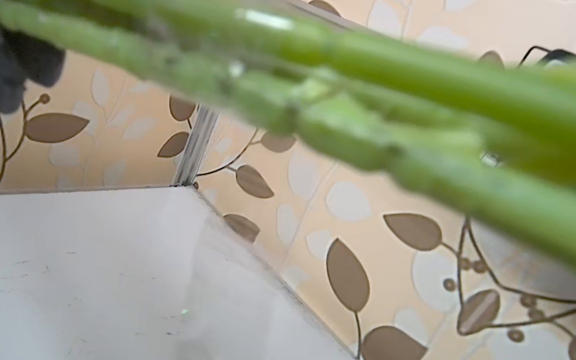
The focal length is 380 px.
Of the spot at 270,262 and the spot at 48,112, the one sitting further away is the spot at 270,262.
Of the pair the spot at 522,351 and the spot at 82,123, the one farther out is the spot at 82,123.
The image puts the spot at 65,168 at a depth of 68 cm.
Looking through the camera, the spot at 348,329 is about 67 cm away.
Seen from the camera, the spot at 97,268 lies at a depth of 51 cm.
